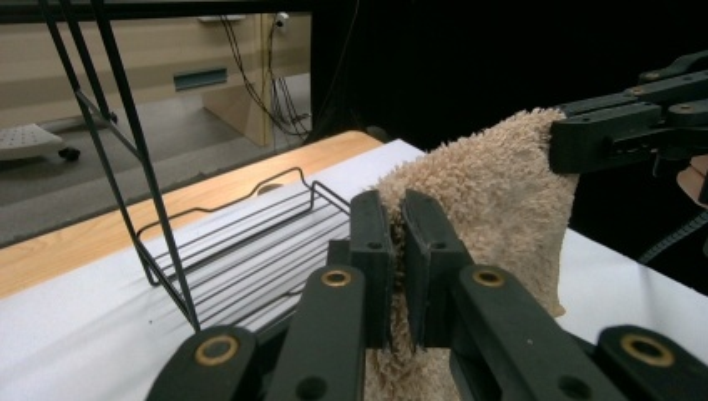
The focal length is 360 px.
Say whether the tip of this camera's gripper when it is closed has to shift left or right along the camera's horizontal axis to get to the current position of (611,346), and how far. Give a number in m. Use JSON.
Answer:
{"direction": "right", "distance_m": 0.029}

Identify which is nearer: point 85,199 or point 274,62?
point 85,199

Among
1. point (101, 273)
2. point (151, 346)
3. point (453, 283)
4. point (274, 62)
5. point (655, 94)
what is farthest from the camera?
point (274, 62)

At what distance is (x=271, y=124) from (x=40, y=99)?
843 mm

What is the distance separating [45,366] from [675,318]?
0.581 metres

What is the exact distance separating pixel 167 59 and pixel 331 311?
1454 millimetres

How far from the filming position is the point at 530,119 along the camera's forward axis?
15.8cm

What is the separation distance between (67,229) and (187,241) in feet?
0.485

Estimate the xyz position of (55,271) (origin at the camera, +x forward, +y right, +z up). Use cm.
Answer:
(36.0, -29.8, -7.2)

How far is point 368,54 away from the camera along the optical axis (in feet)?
4.667

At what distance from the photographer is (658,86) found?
166 millimetres

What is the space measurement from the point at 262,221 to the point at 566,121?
34.7cm

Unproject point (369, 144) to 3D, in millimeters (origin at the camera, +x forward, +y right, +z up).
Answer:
(660, 31, 101)

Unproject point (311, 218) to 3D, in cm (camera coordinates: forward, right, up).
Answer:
(44.6, -5.1, -2.2)

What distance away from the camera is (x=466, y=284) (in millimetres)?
68

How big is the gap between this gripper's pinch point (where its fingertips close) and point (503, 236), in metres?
0.075

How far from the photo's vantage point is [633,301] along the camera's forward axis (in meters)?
0.394

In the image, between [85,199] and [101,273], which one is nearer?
[101,273]

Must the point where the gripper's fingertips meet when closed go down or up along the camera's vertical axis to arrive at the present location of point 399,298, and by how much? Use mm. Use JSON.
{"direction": "down", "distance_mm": 20}

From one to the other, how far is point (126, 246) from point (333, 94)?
3.812 feet

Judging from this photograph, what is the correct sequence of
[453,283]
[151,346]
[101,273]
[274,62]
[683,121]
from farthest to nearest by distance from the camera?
[274,62]
[101,273]
[151,346]
[683,121]
[453,283]

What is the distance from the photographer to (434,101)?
4.511 feet

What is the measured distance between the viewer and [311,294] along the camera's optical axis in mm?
65

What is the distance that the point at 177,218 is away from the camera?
44.3cm

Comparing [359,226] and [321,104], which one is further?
[321,104]

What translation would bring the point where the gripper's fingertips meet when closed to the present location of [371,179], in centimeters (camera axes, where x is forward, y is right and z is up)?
(42.0, 1.7, 3.6)

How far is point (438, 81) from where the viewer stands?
1.338 m
